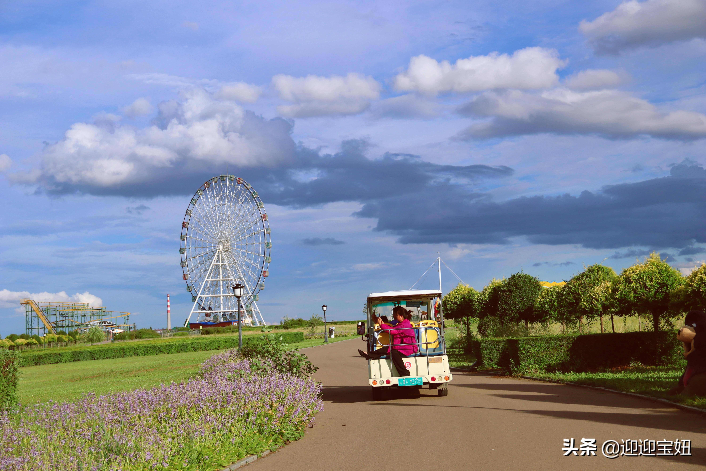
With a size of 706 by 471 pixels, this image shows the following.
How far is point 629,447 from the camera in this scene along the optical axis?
23.0ft

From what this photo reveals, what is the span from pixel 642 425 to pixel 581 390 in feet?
13.8

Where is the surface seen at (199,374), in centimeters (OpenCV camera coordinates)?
(-437, 395, 1583)

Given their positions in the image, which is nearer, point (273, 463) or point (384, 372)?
point (273, 463)

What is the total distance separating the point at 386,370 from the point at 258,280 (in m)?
48.3

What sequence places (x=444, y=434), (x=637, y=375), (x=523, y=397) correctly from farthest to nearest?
(x=637, y=375)
(x=523, y=397)
(x=444, y=434)

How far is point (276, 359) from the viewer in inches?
518

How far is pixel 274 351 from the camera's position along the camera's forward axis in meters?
13.3

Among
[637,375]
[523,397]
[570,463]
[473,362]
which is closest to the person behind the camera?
[570,463]

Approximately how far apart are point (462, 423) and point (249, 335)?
147 feet

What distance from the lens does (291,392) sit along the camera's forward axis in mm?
9203

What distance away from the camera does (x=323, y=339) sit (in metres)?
58.2

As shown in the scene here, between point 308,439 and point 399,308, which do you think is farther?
point 399,308

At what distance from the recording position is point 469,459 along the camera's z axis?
6.72 metres

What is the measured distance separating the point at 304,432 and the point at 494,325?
15.9 metres

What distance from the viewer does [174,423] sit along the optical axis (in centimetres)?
726

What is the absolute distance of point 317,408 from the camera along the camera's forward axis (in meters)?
9.91

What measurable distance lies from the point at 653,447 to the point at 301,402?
508 centimetres

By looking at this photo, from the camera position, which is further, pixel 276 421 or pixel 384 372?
pixel 384 372

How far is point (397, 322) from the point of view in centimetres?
1255

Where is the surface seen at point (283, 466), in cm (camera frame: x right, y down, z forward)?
(-87, 286, 692)

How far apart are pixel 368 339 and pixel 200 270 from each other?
167 feet

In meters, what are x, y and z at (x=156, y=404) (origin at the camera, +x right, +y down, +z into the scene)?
(-3.02, 2.59, 8.57)
